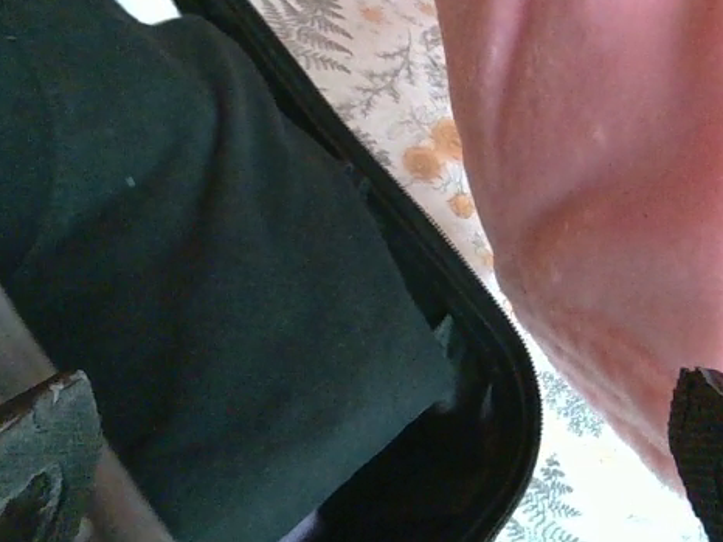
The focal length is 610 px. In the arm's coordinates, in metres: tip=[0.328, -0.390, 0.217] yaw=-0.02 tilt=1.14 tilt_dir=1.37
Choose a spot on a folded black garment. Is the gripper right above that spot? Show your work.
Folded black garment: at (191, 289)
Going straight down, the gripper lands at: (255, 516)
Error right in the picture ~ -0.031 m
Error up in the picture ~ 0.065 m
Picture right, in the arm's axes = (cos(yaw), sin(yaw)) = (cos(-0.02), sin(-0.02)) = (1.000, -0.020)
Picture up, in the arm's axes = (-sin(yaw), cos(yaw)) = (0.020, 1.000)
Move = error right * picture right + error up * picture up = -0.031 * (1.000, -0.020) + 0.065 * (0.020, 1.000) = (-0.030, 0.066) m
Target = tip + move = (0.328, -0.390) + (-0.030, 0.066) = (0.298, -0.324) m
Distance to move = sqrt((-0.030)**2 + 0.066**2) = 0.072 m
Lined up (within 0.02 m)? 0.072 >= 0.02, so no
